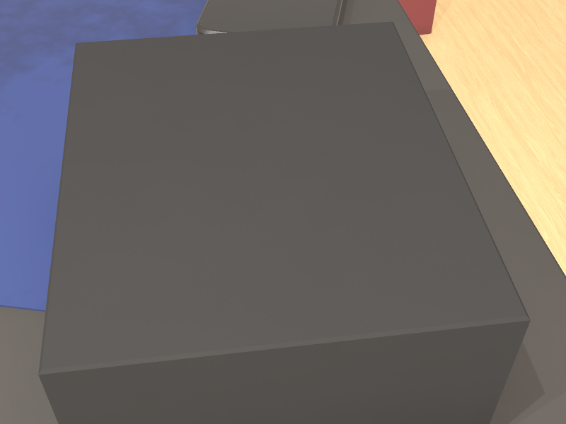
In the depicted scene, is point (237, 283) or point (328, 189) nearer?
point (237, 283)

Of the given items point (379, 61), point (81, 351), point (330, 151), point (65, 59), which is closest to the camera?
point (81, 351)

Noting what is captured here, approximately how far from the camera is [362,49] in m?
0.253

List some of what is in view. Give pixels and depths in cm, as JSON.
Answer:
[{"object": "box", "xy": [269, 240], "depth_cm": 19.0}]

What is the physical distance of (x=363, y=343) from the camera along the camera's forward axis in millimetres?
170

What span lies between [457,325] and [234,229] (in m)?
0.061

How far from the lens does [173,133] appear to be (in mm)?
220

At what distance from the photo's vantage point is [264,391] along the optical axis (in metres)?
0.179

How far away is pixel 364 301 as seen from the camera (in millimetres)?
176

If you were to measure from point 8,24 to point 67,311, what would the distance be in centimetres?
25.3

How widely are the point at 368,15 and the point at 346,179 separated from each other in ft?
0.678

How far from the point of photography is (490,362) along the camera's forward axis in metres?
0.184

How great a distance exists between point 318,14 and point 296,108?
0.515 ft

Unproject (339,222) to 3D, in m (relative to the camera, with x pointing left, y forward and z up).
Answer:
(-0.015, 0.194, -0.003)

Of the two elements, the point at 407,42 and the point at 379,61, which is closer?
the point at 379,61

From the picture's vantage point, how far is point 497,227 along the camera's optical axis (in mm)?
279

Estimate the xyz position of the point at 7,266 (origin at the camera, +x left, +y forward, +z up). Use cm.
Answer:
(9.7, 26.3, -1.9)

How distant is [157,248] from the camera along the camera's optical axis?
18.8 cm
